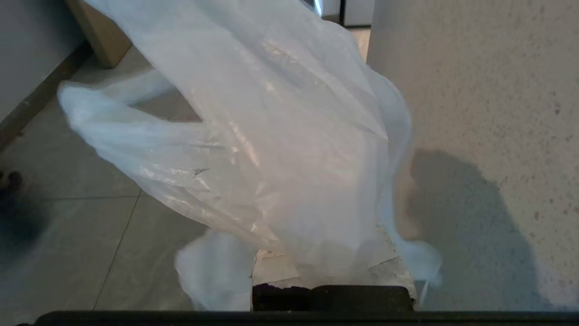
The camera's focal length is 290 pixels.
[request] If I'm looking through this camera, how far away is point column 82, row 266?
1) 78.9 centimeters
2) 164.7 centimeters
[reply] 1) 78.9 centimeters
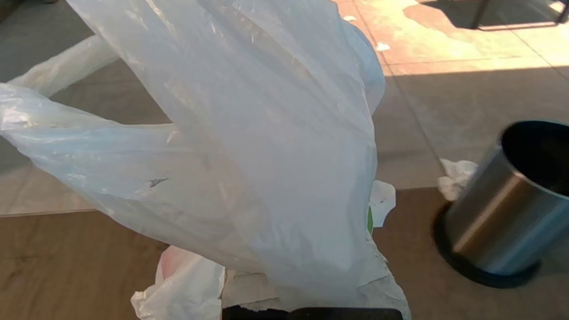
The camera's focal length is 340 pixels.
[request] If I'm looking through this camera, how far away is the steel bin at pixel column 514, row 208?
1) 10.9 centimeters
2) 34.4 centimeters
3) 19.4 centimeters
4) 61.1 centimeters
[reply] 4) 61.1 centimeters
